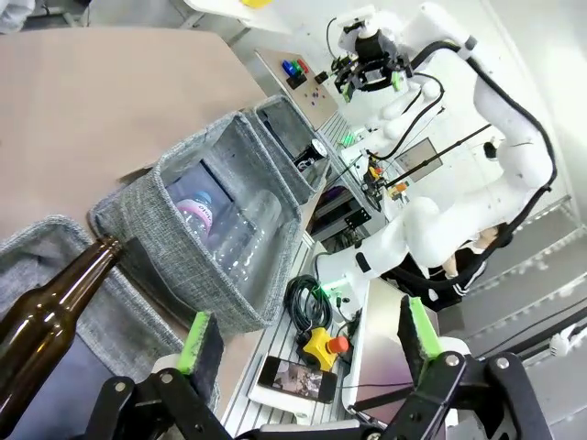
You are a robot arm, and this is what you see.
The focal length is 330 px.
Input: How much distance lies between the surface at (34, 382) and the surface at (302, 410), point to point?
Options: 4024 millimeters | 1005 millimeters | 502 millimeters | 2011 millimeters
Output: 502 millimeters
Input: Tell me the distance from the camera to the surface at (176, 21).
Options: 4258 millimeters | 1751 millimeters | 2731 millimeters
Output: 1751 millimeters
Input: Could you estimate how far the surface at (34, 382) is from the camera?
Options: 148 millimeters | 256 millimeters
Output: 148 millimeters
